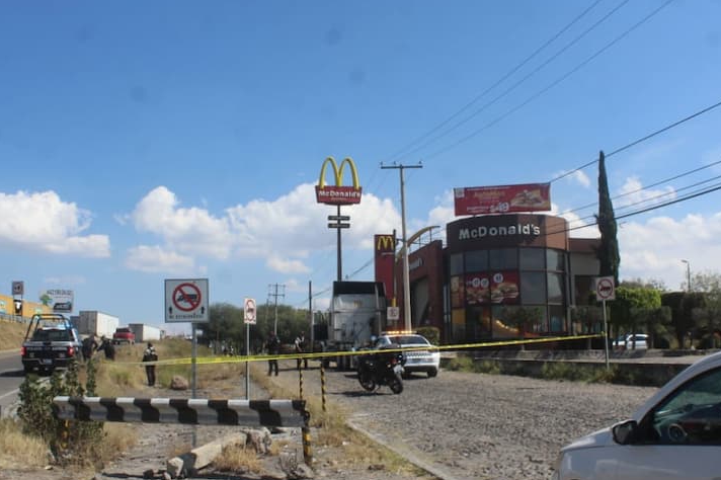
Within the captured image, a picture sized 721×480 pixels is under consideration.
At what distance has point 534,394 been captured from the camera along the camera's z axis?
18.9 m

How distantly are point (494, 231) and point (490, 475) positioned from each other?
4139 centimetres

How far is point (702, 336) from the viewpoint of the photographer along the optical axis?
52.2 metres

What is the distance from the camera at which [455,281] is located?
51.0 m

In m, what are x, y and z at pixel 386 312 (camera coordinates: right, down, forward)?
(1.26, 3.55, 37.88)

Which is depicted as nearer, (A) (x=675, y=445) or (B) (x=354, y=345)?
(A) (x=675, y=445)

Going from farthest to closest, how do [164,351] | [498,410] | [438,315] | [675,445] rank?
1. [164,351]
2. [438,315]
3. [498,410]
4. [675,445]

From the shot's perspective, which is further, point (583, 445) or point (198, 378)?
point (198, 378)

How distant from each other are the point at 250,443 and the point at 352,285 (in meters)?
27.4

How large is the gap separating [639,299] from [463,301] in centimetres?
1091

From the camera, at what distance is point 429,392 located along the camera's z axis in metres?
20.8

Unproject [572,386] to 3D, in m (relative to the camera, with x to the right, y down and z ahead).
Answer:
(5.74, 3.96, 20.96)

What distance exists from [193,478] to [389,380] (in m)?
12.2

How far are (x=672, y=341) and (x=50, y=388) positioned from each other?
48252 millimetres

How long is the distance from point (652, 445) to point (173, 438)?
31.7ft

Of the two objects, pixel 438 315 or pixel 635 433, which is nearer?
pixel 635 433

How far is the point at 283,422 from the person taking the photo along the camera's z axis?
373 inches

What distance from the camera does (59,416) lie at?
32.7 ft

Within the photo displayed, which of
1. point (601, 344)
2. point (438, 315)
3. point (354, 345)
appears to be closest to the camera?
point (354, 345)

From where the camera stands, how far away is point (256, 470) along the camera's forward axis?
357 inches

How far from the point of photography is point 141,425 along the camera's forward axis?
1479 centimetres

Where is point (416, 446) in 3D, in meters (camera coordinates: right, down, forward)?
(0.82, 2.99, 11.19)

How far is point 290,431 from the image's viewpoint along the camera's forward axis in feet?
42.2
